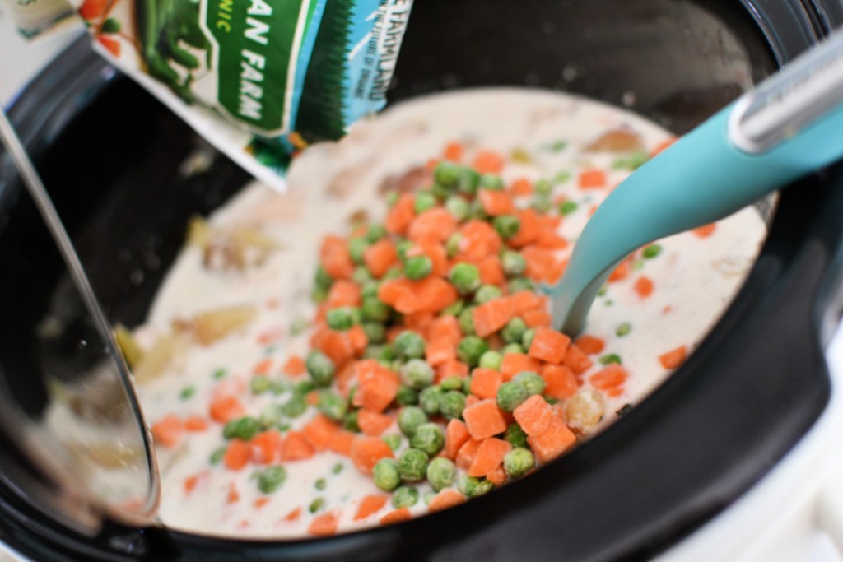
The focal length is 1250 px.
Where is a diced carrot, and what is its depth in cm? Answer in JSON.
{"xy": [551, 441], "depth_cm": 32.7}
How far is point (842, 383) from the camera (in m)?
0.283
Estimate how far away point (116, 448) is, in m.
0.323
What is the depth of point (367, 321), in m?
0.415
